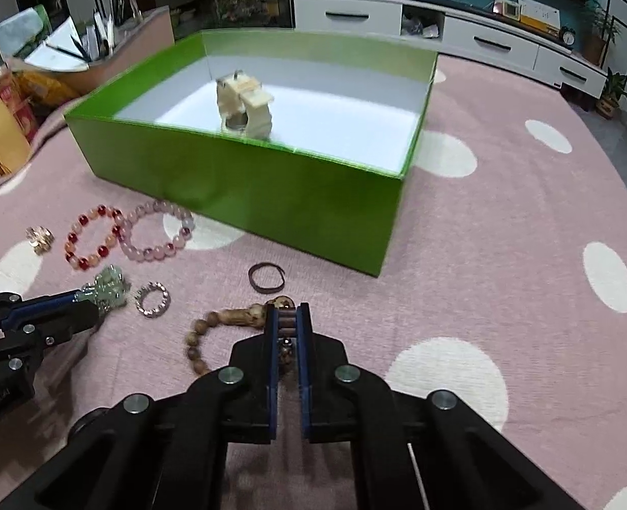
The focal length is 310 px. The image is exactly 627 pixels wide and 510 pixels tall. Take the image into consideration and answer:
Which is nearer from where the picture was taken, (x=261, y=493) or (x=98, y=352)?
(x=261, y=493)

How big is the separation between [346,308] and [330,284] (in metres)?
0.018

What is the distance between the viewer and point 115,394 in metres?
0.135

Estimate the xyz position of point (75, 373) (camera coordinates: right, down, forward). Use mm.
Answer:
(-141, 75, 139)

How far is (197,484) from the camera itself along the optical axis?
0.042 meters

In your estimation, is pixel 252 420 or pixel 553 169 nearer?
pixel 252 420

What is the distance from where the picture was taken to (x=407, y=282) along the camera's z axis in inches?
7.05

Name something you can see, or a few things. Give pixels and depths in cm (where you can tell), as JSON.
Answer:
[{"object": "cream watch", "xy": [245, 109]}, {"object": "cloth", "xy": [211, 335], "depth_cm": 16.0}, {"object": "white TV cabinet", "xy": [446, 30], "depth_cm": 126.4}]

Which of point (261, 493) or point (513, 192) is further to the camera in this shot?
point (513, 192)

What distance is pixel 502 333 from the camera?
156mm

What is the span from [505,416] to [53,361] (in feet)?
0.880

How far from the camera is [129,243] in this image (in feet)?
0.631

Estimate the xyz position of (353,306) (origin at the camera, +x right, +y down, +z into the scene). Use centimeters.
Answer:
(2.2, 2.8, 17.1)

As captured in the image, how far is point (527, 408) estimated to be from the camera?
0.128 m

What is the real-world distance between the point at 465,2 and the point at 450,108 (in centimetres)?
187.6

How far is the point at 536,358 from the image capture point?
0.144 m

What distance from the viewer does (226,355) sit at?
154 millimetres

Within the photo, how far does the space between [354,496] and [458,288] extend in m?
0.129
